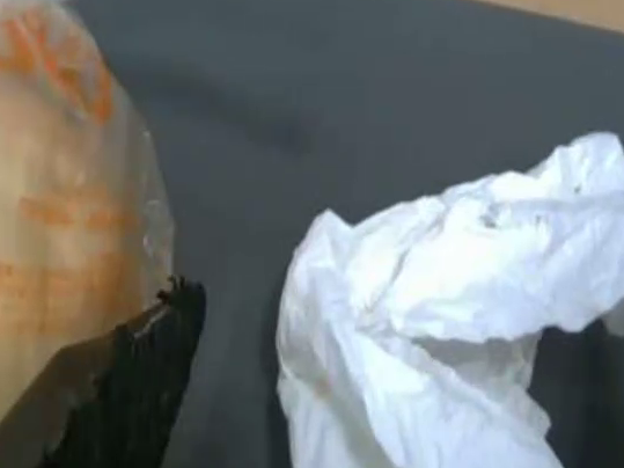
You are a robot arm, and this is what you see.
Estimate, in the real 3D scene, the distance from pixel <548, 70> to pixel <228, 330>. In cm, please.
12.9 centimeters
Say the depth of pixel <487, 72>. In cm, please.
19.2 centimeters
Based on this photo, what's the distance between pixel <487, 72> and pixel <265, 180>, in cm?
8.3 centimeters
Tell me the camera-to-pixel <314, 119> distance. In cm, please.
18.0 centimeters
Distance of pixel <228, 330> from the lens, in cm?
14.2 centimeters
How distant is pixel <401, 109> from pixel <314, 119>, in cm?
2.8 centimeters
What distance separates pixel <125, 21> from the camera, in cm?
20.3 centimeters
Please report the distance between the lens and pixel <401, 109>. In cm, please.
18.2 centimeters
